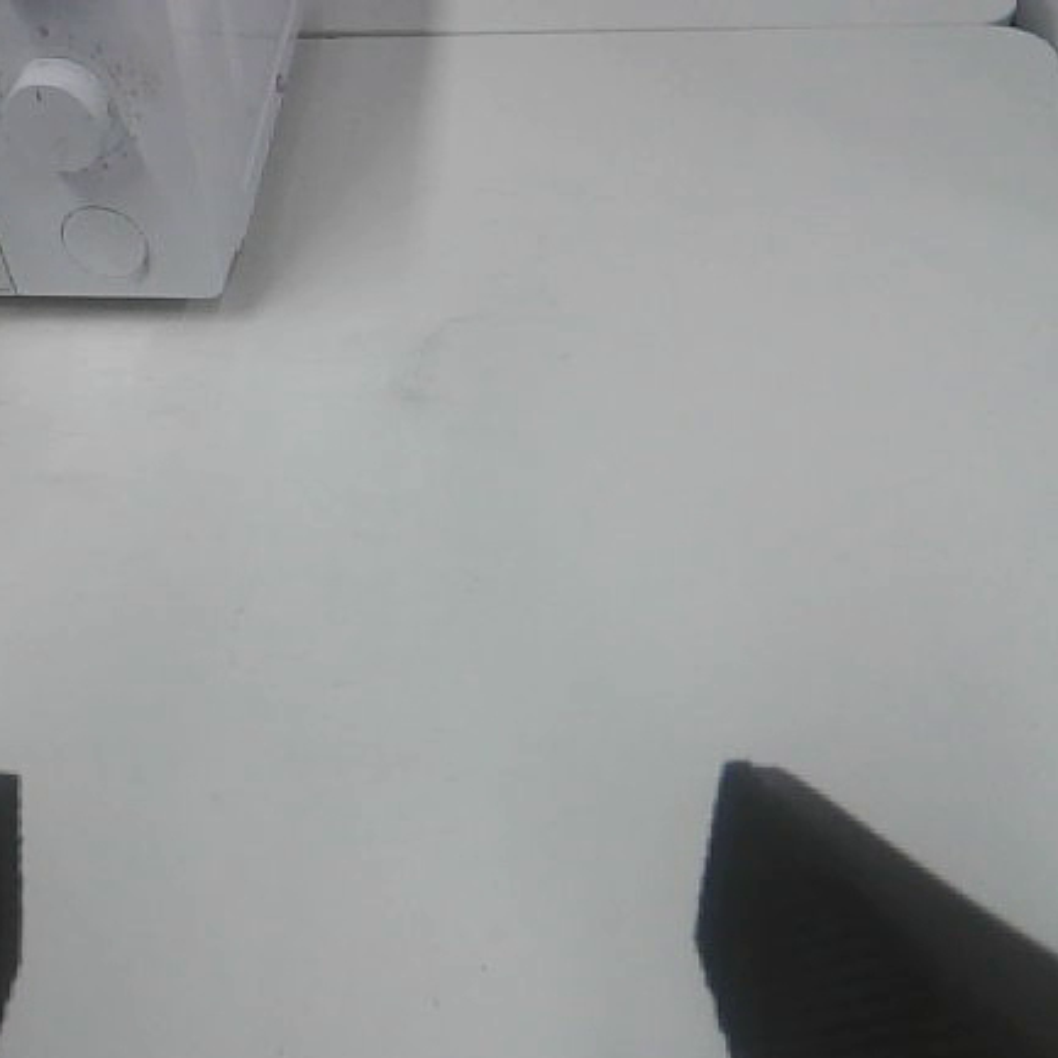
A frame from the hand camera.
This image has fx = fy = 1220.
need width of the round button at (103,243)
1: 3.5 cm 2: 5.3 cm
1: 3.5 cm
